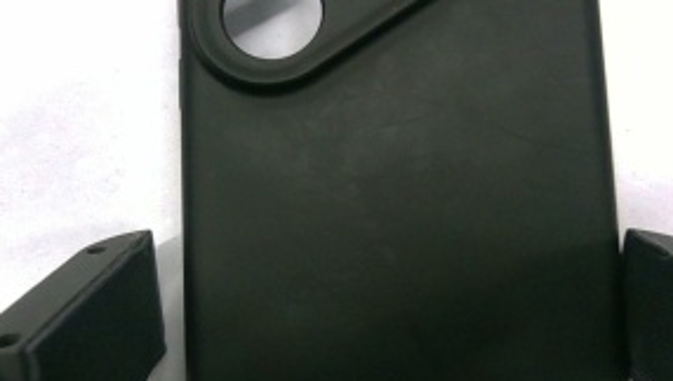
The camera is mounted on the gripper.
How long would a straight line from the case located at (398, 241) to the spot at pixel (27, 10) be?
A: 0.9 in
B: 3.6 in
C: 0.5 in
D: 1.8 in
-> B
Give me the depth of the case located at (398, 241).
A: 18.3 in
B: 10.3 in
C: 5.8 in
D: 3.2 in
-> D
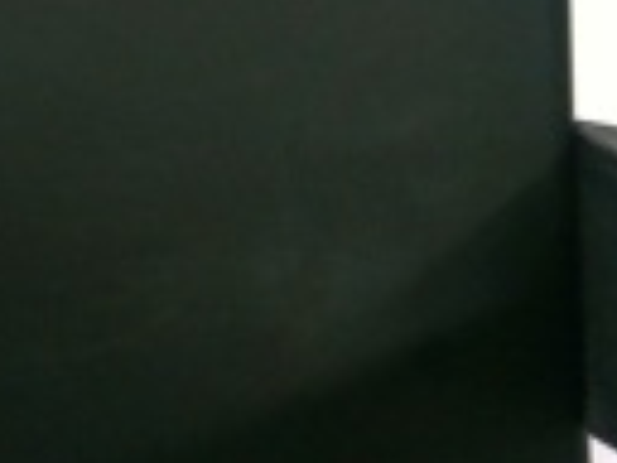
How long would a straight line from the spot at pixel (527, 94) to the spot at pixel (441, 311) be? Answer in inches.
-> 0.8 in
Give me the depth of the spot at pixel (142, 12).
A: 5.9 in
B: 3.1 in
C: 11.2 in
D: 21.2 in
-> B
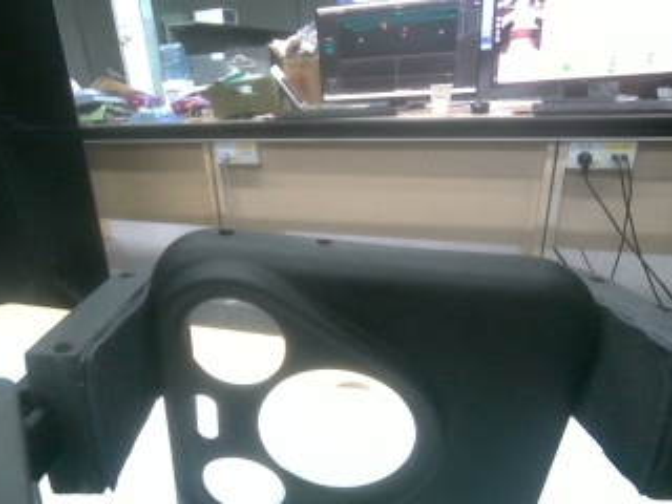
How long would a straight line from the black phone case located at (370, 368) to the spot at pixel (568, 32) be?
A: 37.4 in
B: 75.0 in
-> B
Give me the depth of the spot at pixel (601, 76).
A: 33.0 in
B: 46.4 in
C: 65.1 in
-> C
